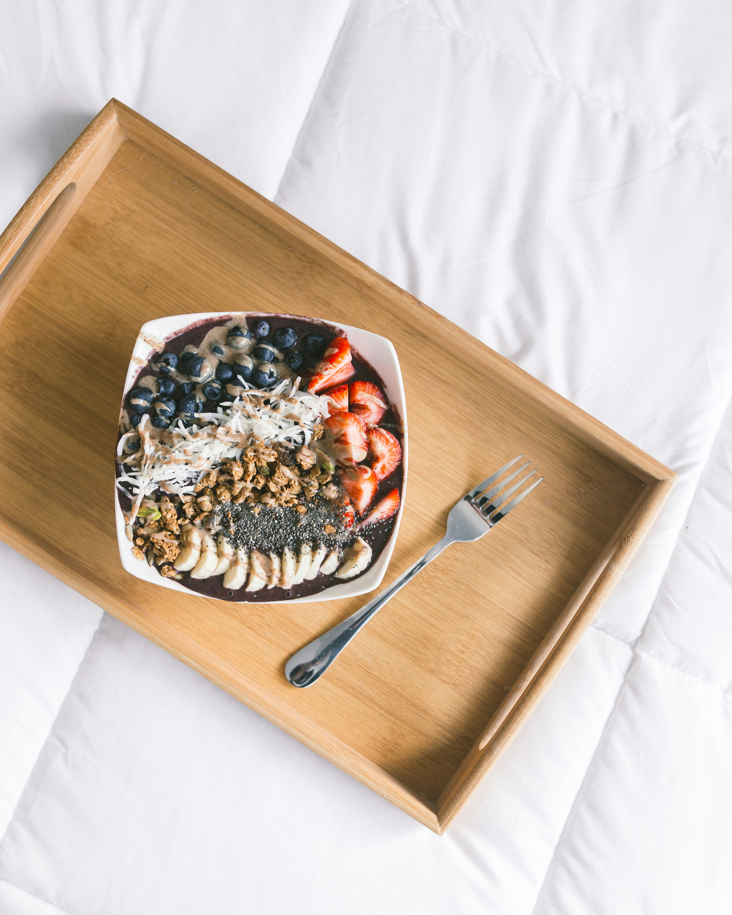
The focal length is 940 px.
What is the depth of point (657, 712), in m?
0.603
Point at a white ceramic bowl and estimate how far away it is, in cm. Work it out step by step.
Location: (364, 350)
Edges: (136, 347), (397, 523)
Span in pixels = √((397 − 136)² + (523 − 347)²) = 315 px
Real span ≈ 17.5 cm
Distance = focal length × real span ÷ span in pixels = 940 × 17.5 ÷ 315 = 52.2 cm
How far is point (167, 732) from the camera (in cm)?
59.5
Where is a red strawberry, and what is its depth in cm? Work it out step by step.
Location: (331, 366)
Edges: (314, 393), (348, 341)
Span in pixels = √((348 − 314)² + (393 − 341)²) = 62 px
Real span ≈ 3.5 cm
Distance = focal length × real span ÷ span in pixels = 940 × 3.5 ÷ 62 = 53.1 cm
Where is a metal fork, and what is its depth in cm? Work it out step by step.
Location: (456, 532)
Edges: (290, 682), (528, 464)
Span in pixels = √((528 − 290)² + (682 − 464)²) = 323 px
Real span ≈ 19.0 cm
Distance = focal length × real span ÷ span in pixels = 940 × 19.0 ÷ 323 = 55.3 cm
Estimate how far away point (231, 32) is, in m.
0.600
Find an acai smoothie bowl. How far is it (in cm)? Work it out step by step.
Location: (261, 458)
Edges: (123, 400), (398, 515)
Span in pixels = √((398 − 123)² + (515 − 400)²) = 298 px
Real span ≈ 16.6 cm
Distance = focal length × real span ÷ span in pixels = 940 × 16.6 ÷ 298 = 52.4 cm
